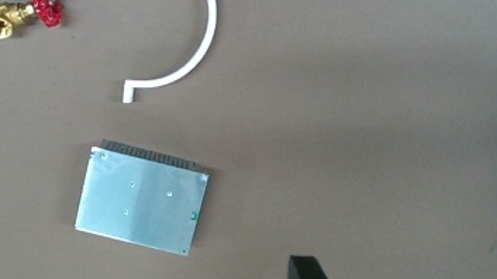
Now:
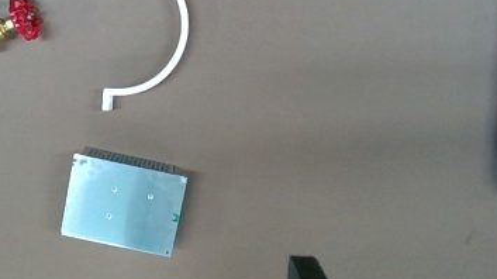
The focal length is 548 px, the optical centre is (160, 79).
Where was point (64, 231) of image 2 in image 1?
[78, 226]
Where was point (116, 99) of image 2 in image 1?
[137, 91]
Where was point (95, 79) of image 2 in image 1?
[116, 70]
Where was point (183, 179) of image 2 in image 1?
[204, 177]
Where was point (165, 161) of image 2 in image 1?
[185, 157]
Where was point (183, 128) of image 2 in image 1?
[206, 124]
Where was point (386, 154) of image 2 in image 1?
[413, 158]
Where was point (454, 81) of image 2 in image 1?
[487, 85]
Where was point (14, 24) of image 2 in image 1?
[35, 10]
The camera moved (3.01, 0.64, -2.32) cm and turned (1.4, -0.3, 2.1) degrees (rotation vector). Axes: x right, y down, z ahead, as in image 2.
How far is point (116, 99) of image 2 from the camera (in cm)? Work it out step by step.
In image 1: (137, 91)
Lens distortion: small
Corrected for the turn = (137, 91) rotated by (-1.4, 0.3, -2.1) degrees = (141, 105)
Disparity in x = 141 - 116 = 25 px
Pixels from centre = 141 - 160 = -19 px
Depth = (focal length · move right - pixels from centre · move ahead) / disparity = (548 · 3.01 - (-19) · (-2.32)) / 25 = (1649.48 - 44.08) / 25 = 1605.4 / 25 = 64.2 cm
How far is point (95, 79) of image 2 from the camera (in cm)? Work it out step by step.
In image 1: (116, 70)
Lens distortion: small
Corrected for the turn = (116, 70) rotated by (-1.4, 0.3, -2.1) degrees = (119, 85)
Disparity in x = 119 - 95 = 24 px
Pixels from centre = 119 - 160 = -41 px
Depth = (focal length · move right - pixels from centre · move ahead) / disparity = (548 · 3.01 - (-41) · (-2.32)) / 24 = (1649.48 - 95.12) / 24 = 1554.36 / 24 = 64.8 cm
